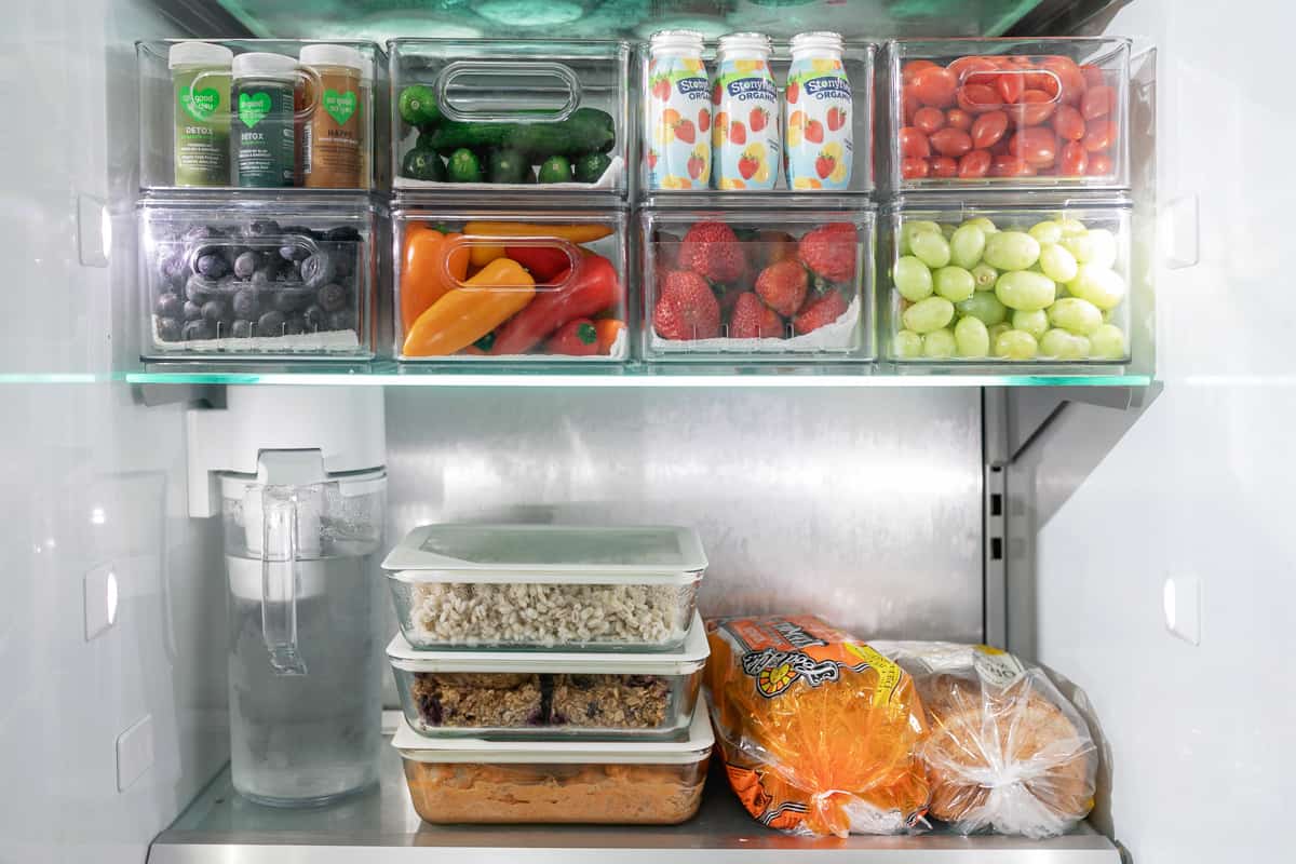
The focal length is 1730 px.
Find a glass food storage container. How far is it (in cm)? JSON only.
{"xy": [545, 586], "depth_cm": 112.5}
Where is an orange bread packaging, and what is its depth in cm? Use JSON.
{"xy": [815, 727], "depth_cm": 112.1}
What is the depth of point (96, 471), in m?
1.061
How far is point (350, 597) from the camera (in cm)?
120.7
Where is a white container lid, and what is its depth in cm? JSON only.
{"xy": [549, 553], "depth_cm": 116.8}
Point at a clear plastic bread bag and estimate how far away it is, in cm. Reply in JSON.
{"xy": [998, 741], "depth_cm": 114.1}
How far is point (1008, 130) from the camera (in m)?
1.105
